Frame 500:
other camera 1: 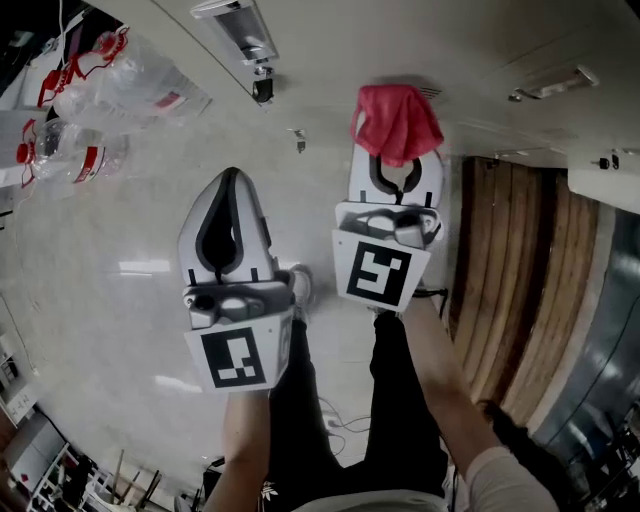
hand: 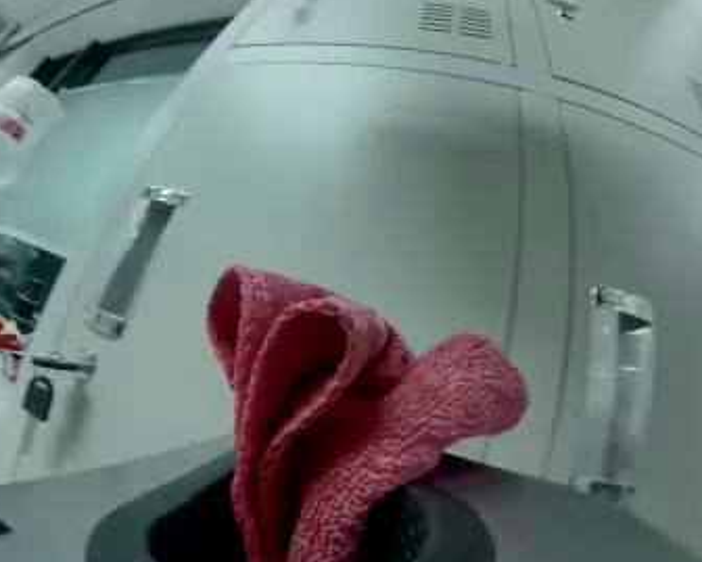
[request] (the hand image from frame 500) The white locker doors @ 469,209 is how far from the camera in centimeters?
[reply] The white locker doors @ 469,209 sits about 16.8 centimeters away.
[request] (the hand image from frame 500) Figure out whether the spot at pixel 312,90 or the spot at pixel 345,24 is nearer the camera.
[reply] I'd say the spot at pixel 312,90.
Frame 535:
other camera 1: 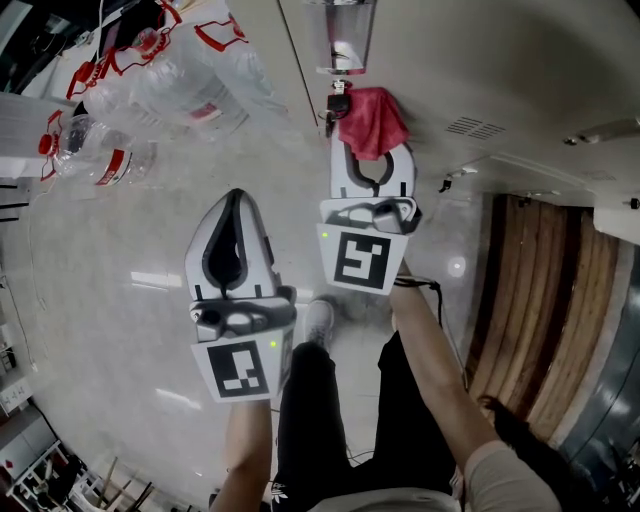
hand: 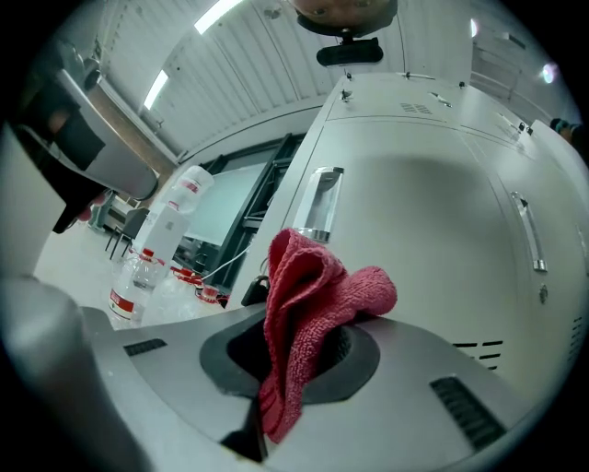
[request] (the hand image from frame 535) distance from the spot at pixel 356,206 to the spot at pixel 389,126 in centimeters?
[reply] 19.2 centimeters
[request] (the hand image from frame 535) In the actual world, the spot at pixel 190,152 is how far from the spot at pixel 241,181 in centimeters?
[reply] It's about 299.4 centimeters.
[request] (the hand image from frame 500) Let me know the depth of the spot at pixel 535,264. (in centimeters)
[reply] Somewhere near 15.4 centimeters.
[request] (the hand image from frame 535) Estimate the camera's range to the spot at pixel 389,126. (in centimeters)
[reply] The spot at pixel 389,126 sits about 17.6 centimeters away.
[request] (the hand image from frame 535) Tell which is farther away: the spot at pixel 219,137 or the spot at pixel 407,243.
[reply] The farther one is the spot at pixel 219,137.
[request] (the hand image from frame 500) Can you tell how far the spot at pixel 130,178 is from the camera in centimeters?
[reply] That's 19.8 centimeters.
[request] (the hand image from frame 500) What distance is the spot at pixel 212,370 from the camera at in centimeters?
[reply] The spot at pixel 212,370 sits about 14.6 centimeters away.
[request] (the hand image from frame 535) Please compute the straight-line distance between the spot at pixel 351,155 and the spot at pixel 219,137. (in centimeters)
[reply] Roughly 349.9 centimeters in a straight line.
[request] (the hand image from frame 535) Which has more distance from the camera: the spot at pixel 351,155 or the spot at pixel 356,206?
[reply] It's the spot at pixel 351,155.
